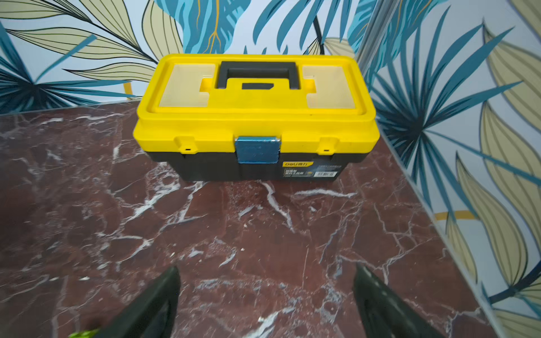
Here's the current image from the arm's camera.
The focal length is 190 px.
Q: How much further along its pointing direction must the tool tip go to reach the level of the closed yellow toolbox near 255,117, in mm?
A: roughly 197 millimetres
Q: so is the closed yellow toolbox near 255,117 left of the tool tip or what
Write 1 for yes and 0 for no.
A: 1
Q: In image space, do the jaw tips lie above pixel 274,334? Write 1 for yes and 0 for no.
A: 1
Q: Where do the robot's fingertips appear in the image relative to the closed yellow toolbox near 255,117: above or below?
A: below
